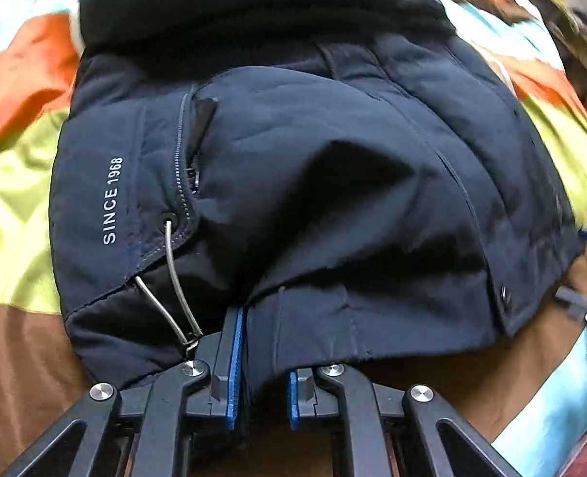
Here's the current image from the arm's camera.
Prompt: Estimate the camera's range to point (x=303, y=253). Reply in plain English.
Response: From the viewpoint of this photo, point (x=303, y=253) is 11.2 centimetres away.

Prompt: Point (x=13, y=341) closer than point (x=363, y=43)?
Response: yes

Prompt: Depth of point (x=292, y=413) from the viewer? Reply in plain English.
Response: From the lens, point (x=292, y=413) is about 6.8 centimetres away.

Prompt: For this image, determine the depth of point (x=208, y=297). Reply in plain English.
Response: The depth of point (x=208, y=297) is 12.0 centimetres.

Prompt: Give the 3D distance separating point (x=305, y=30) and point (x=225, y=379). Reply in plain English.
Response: The distance separating point (x=305, y=30) and point (x=225, y=379) is roughly 29.2 centimetres.

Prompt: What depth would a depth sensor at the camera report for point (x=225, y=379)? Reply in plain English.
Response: Seen from the camera, point (x=225, y=379) lies at a depth of 7.4 centimetres.

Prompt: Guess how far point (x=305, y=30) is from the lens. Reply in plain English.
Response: The camera's distance to point (x=305, y=30) comes out to 23.7 centimetres.

